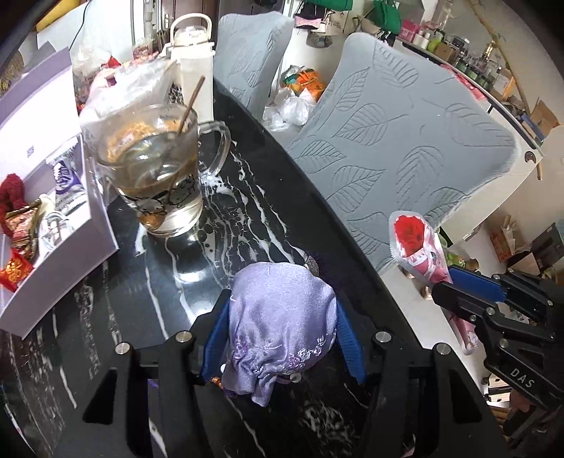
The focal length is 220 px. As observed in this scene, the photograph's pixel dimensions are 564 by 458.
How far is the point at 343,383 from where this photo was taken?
15.3 centimetres

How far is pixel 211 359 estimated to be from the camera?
72 mm

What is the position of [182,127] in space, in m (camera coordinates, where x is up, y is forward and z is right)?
(0.089, 0.144, -0.078)

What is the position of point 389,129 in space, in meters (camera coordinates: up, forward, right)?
(0.215, 0.348, 0.214)

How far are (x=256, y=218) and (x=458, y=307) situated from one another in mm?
200

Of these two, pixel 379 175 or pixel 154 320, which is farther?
pixel 379 175

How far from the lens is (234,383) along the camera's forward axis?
0.085 m

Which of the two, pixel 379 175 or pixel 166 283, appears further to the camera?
pixel 379 175

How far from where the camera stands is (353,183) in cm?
42.6

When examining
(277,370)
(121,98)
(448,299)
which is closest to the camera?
(277,370)

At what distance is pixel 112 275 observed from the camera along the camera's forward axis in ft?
0.555

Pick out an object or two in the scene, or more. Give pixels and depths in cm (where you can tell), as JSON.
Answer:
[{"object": "open lilac box", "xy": [63, 254]}, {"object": "lilac satin pouch", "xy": [280, 328], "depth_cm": 9.4}, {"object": "glass mug", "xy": [158, 176]}, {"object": "black marble table", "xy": [148, 289], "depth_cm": 17.1}]

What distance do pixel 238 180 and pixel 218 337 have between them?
8.02 inches

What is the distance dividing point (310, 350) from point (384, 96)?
46.6 cm

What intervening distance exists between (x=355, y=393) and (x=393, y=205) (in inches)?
13.23

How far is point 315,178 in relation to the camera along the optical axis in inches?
19.51

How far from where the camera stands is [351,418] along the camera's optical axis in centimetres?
13.5

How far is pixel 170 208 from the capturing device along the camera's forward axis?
0.528 ft
